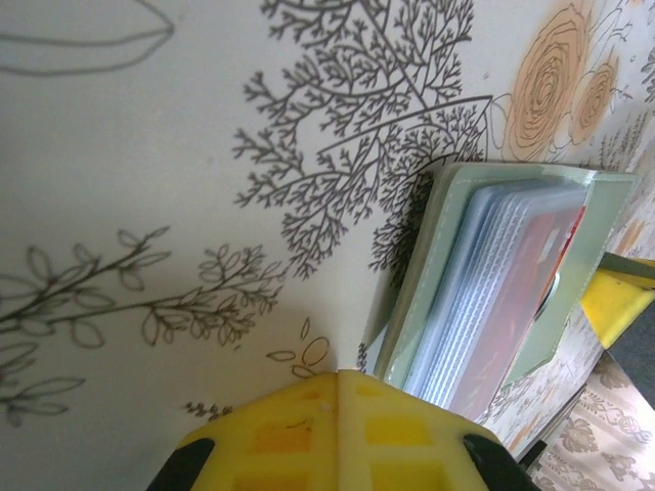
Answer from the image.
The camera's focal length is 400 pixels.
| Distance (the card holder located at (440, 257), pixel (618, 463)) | 81.0 centimetres |
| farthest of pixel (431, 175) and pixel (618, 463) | pixel (618, 463) |
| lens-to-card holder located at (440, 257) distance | 9.0 centimetres |
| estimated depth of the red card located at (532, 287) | 10.9 centimetres |
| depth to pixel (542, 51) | 9.6 centimetres |
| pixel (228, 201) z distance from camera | 5.5 centimetres |
